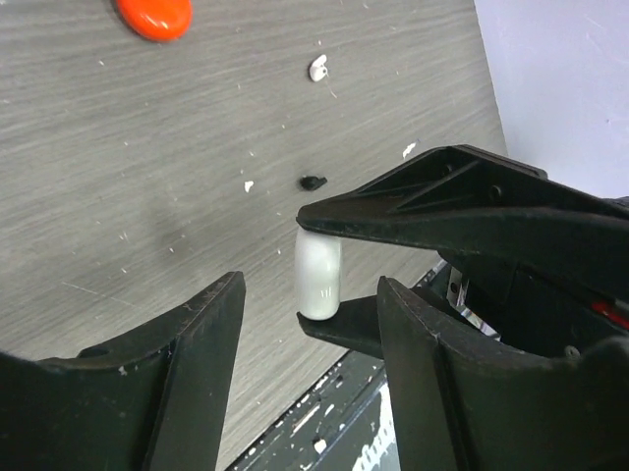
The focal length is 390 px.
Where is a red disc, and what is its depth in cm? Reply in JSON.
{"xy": [162, 20], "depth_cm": 25.8}
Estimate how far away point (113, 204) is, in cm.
25.2
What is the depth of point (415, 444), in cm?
9.5
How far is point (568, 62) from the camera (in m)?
0.588
